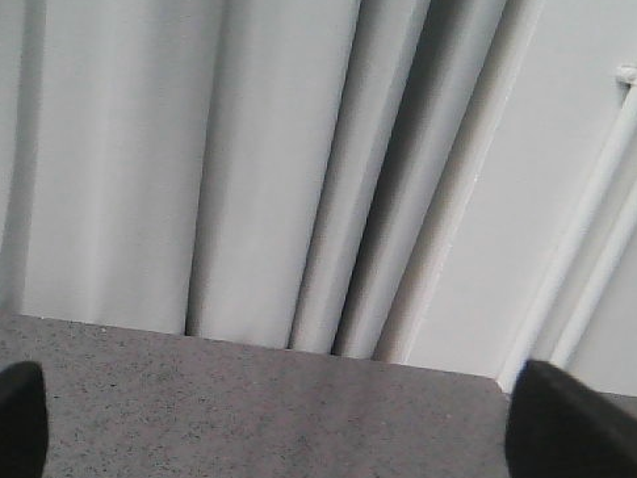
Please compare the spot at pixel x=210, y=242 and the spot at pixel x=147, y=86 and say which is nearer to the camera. the spot at pixel x=147, y=86
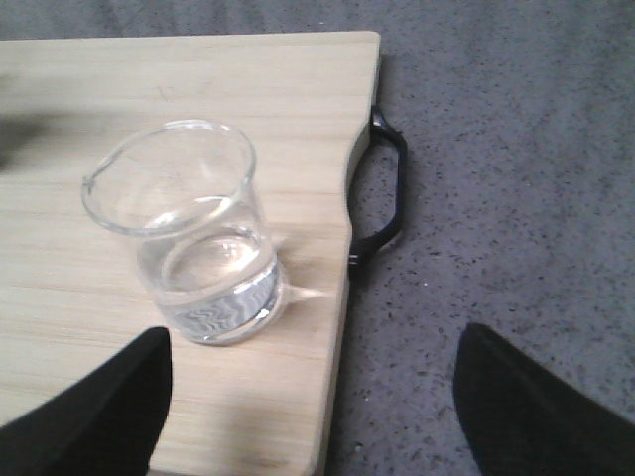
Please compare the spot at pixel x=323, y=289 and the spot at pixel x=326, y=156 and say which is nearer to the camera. the spot at pixel x=323, y=289
